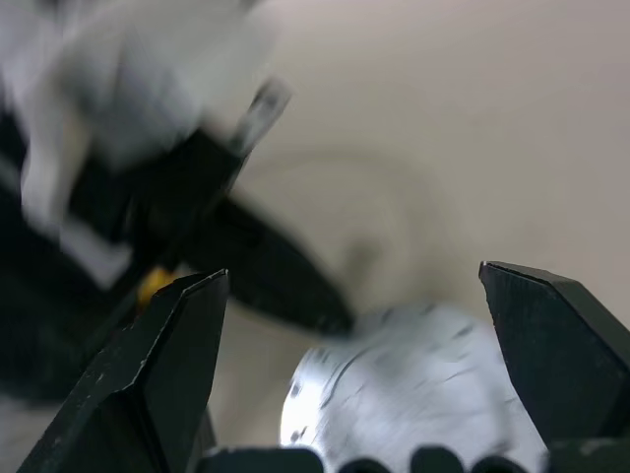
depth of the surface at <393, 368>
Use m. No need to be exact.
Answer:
Its depth is about 0.16 m.
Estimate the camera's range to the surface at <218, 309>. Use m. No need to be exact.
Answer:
Around 0.09 m.
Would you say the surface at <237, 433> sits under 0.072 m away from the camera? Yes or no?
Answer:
no
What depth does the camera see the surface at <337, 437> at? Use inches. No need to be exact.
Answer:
It's roughly 6 in from the lens.
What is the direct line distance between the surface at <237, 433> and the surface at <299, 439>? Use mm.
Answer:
Straight line: 36 mm.
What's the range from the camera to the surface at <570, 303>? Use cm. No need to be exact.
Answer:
Roughly 7 cm from the viewpoint.
